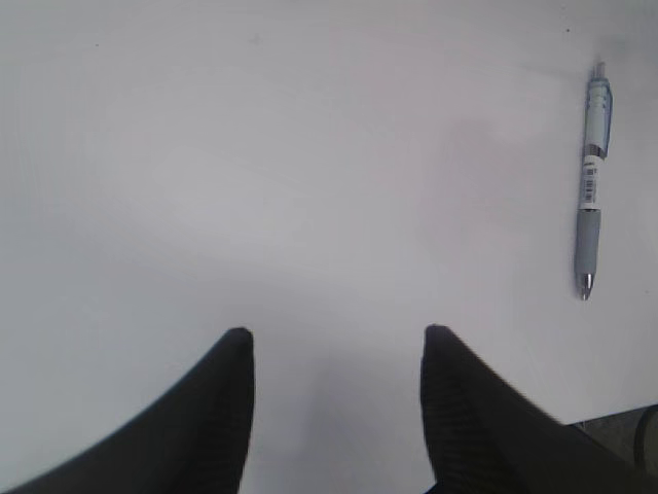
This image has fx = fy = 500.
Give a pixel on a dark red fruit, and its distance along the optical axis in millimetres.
The camera can't see the dark red fruit from here.
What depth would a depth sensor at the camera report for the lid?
The camera can't see the lid from here.
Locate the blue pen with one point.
(590, 186)
